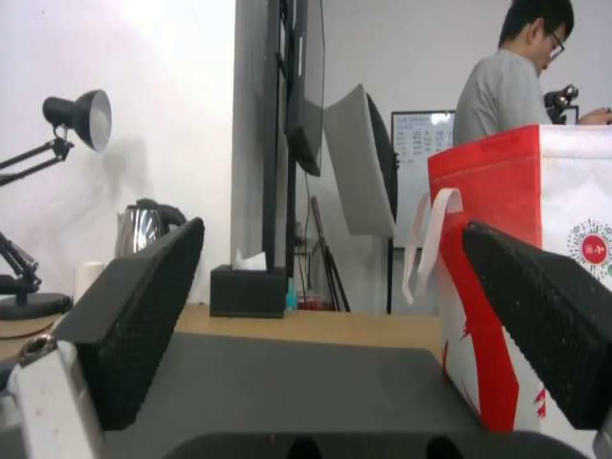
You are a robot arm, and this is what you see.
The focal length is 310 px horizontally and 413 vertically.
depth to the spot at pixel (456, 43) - 3080 mm
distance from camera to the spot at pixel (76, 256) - 1005 mm
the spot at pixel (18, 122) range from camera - 1030 mm
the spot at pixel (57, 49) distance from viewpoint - 1016 mm
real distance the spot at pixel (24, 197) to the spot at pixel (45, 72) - 315 mm
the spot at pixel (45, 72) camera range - 1021 mm
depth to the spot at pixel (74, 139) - 1000 mm
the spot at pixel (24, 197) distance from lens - 1020 mm
